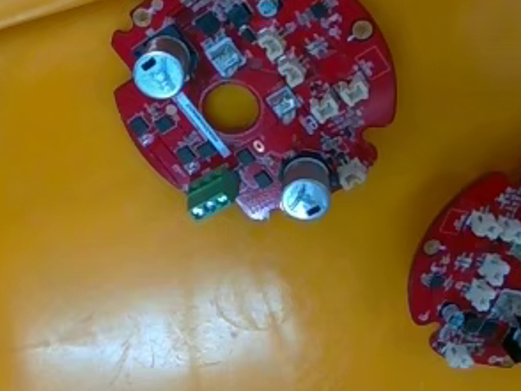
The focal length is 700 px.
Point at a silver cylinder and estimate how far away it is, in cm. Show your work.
Pixel: (303, 186)
Edges: (305, 158), (305, 220)
Apparent span = 220 - 158 = 62 px
Actual span ≈ 2.0 cm
Depth = focal length × actual span / apparent span = 700 × 2.0 / 62 = 22.6 cm
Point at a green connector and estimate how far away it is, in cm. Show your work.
Pixel: (213, 193)
Edges: (188, 207), (239, 178)
Apparent span = √((239 - 188)² + (207 - 178)²) = 59 px
Actual span ≈ 2.0 cm
Depth = focal length × actual span / apparent span = 700 × 2.0 / 59 = 23.7 cm
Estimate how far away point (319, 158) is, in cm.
23.5
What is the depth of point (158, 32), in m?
0.22
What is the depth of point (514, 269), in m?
0.25
